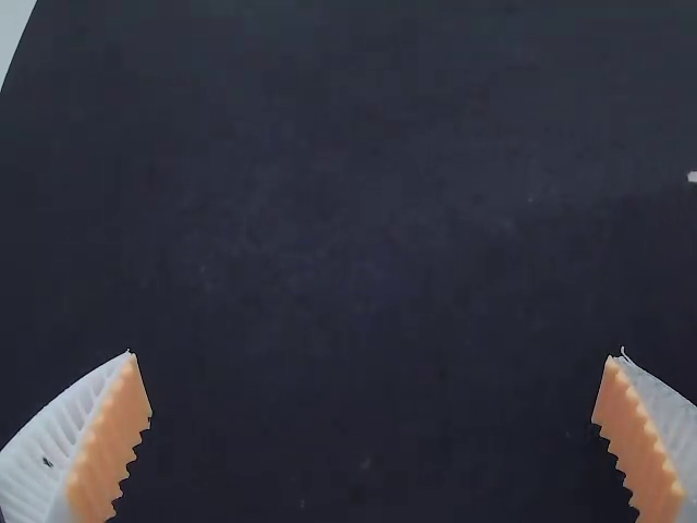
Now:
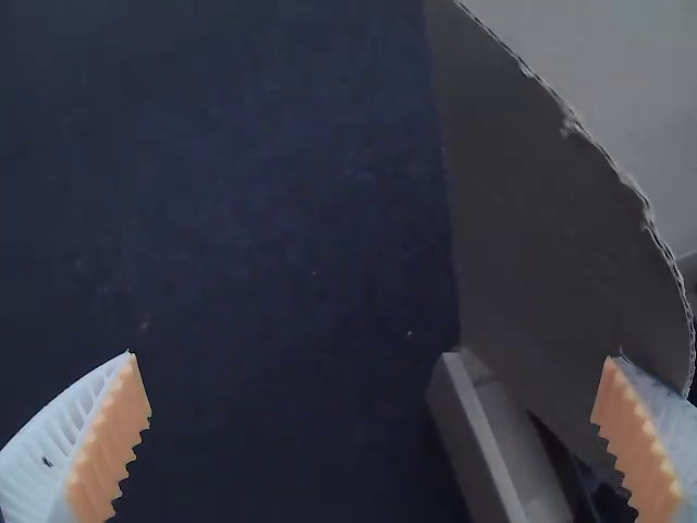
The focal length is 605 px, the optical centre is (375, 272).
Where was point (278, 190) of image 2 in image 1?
[537, 327]
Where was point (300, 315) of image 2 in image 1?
[546, 475]
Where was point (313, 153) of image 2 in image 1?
[576, 288]
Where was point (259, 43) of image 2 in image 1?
[515, 133]
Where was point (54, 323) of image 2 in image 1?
[245, 432]
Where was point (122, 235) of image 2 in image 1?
[345, 346]
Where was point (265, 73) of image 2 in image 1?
[523, 175]
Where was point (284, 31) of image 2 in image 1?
[542, 124]
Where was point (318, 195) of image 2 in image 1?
[579, 341]
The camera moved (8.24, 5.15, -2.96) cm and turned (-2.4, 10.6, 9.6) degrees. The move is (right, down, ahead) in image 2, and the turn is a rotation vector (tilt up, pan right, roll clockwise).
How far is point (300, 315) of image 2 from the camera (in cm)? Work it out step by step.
Match in image 1: (546, 475)
Lens distortion: too large to triangulate
Estimated depth ≈ 30.0 cm
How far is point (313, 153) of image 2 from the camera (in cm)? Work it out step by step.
Match in image 1: (576, 288)
Lens distortion: too large to triangulate
Estimated depth ≈ 33.8 cm
